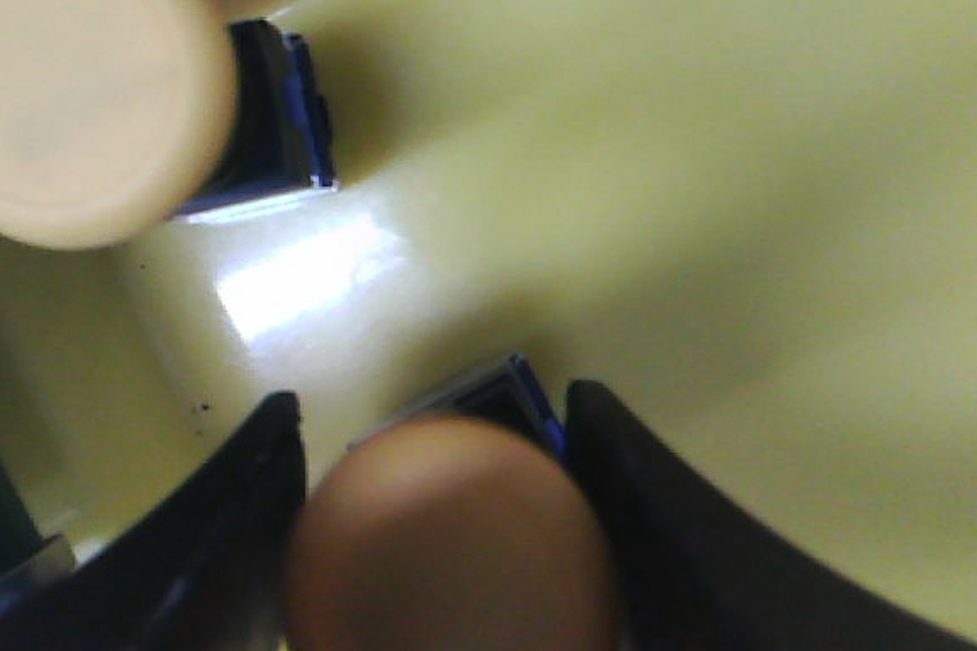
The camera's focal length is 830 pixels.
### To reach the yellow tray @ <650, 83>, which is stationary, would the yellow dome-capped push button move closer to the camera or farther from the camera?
Farther.

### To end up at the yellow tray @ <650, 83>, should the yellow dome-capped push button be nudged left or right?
Right.

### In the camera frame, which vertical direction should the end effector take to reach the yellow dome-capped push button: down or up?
Up.

